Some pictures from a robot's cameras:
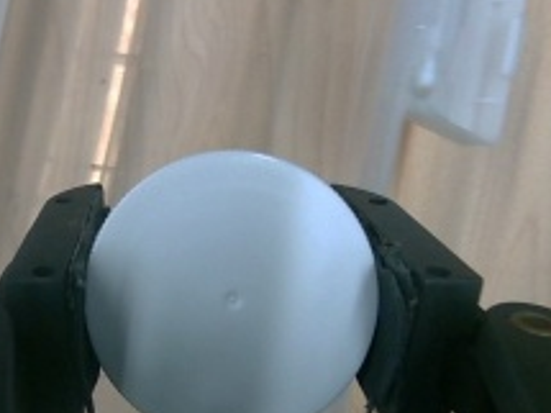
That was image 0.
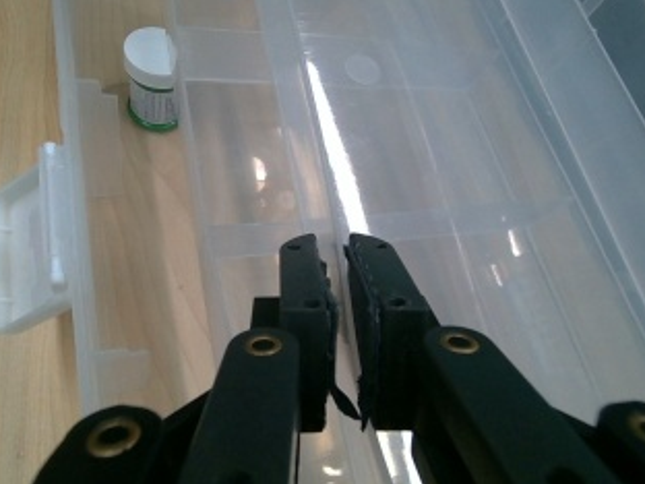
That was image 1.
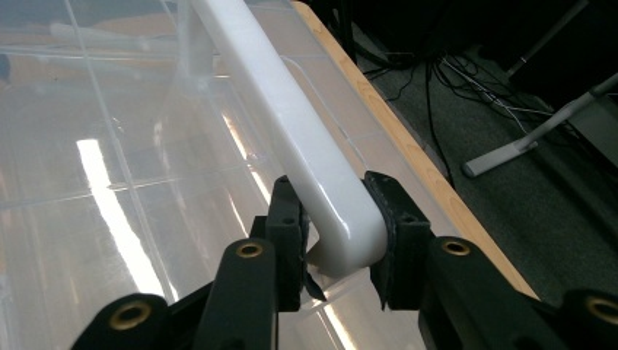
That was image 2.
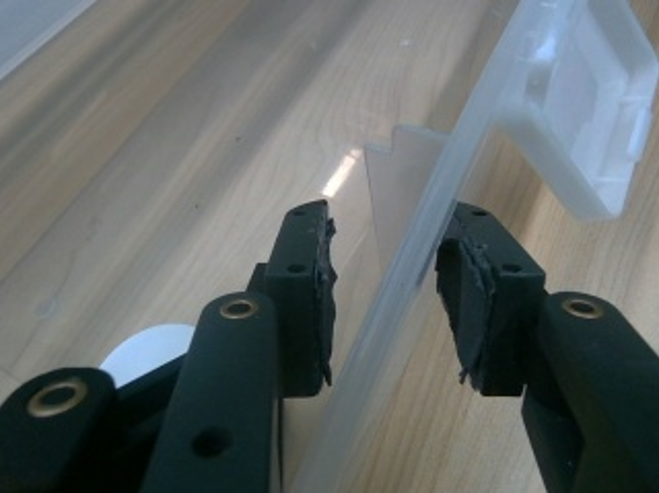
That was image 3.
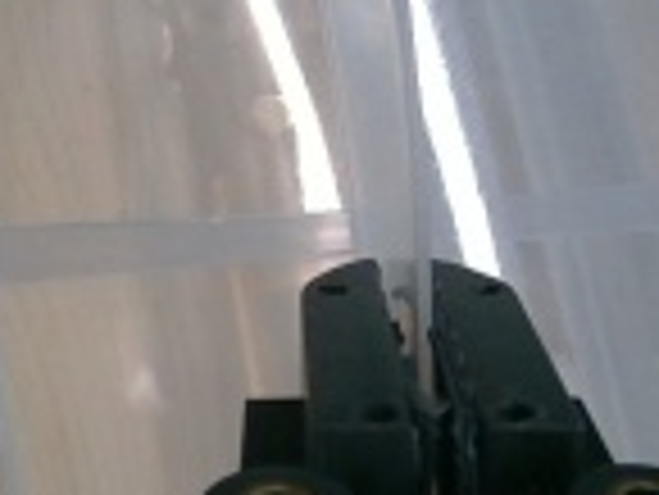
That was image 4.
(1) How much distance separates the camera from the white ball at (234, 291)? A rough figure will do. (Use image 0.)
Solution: 86 millimetres
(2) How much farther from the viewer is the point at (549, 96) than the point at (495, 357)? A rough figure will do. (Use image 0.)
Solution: 182 millimetres
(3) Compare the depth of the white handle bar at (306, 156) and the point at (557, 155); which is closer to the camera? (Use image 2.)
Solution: The white handle bar at (306, 156)
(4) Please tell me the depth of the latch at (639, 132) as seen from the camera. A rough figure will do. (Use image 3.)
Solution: 131 millimetres
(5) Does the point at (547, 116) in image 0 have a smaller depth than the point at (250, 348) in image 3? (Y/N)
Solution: N
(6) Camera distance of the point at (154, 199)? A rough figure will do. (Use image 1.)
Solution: 288 millimetres
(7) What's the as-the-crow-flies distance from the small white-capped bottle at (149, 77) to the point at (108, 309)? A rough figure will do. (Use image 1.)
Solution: 142 millimetres
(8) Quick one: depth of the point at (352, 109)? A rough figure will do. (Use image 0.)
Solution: 257 millimetres
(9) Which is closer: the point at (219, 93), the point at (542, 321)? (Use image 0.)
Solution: The point at (542, 321)
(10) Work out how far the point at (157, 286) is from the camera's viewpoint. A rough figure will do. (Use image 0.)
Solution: 85 millimetres
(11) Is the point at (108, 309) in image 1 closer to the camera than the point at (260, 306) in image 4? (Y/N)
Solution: Y
